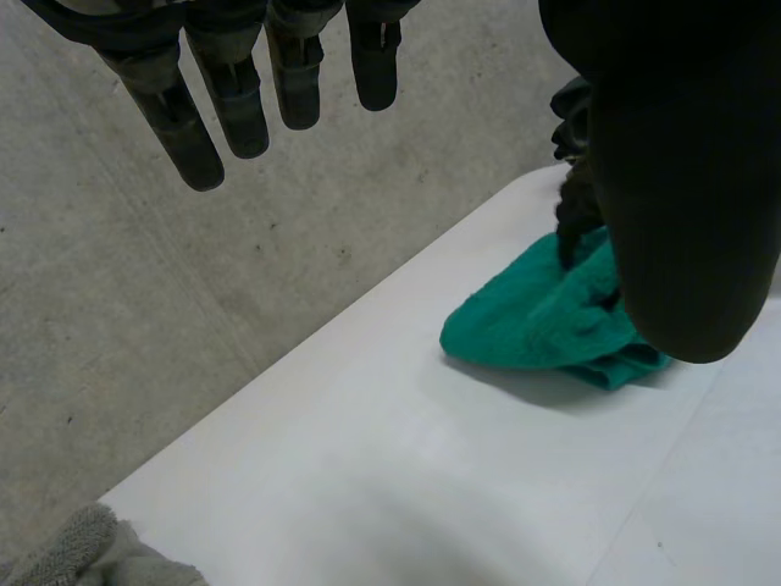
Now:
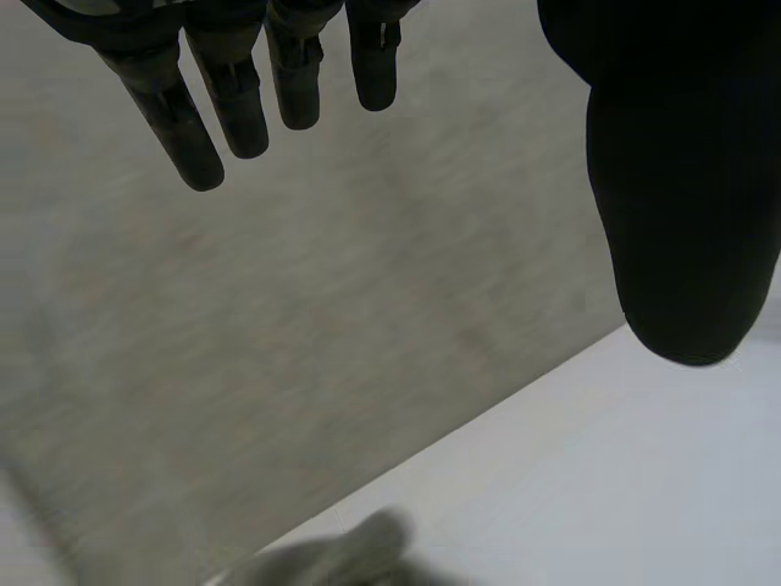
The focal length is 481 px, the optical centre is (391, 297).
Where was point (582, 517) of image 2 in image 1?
[302, 474]
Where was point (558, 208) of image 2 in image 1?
[305, 169]
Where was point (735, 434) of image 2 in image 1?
[435, 368]
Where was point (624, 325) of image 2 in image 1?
[382, 280]
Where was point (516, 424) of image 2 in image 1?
[272, 392]
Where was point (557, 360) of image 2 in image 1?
[320, 322]
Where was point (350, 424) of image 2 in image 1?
[87, 424]
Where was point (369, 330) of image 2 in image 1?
[96, 315]
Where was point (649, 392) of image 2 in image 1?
[384, 341]
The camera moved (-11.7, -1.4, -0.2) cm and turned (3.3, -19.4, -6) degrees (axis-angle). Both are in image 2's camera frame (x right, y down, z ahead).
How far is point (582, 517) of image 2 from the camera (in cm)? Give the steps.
Same point in image 1: (302, 474)
Lens distortion: small
Without the rotation = (302, 474) rotated by (-3.3, 19.4, 6) degrees = (446, 502)
Disparity in x = 446 − 582 = -136 px
Pixels from centre = 446 − 391 = 55 px
Depth = (focal length × move right − pixels from centre × move ahead) / disparity = (481 × (-11.7) − 55 × (-0.2)) / (-136) = (-5627.7 − (-11)) / (-136) = -5616.7 / (-136) = 41.3 cm
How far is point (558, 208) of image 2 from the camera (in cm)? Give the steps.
Same point in image 1: (305, 169)
Lens distortion: small
Without the rotation = (305, 169) rotated by (-3.3, 19.4, 6) degrees = (482, 199)
Disparity in x = 482 − 558 = -76 px
Pixels from centre = 482 − 391 = 91 px
Depth = (focal length × move right − pixels from centre × move ahead) / disparity = (481 × (-11.7) − 91 × (-0.2)) / (-76) = (-5627.7 − (-18.2)) / (-76) = -5609.5 / (-76) = 73.8 cm
